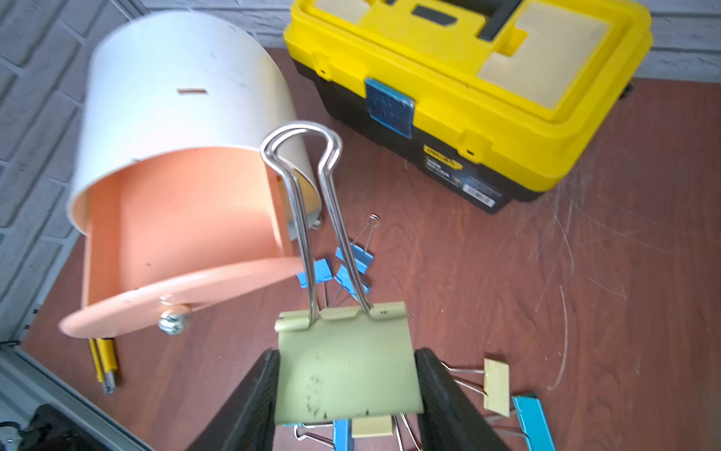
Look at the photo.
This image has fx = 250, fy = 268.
The spot at pixel (133, 388) from the pale yellow binder clip at (347, 367), distance?

50.8 cm.

between the spot at pixel (274, 362) and the spot at pixel (523, 267) which is further from camera

The spot at pixel (523, 267).

Is the spot at pixel (581, 106) or the pale yellow binder clip at (347, 367) the nearer one?

The pale yellow binder clip at (347, 367).

depth from camera for the spot at pixel (133, 388)

40.2 cm.

What's the distance from my viewpoint to the spot at pixel (178, 195)?

25.2 cm.

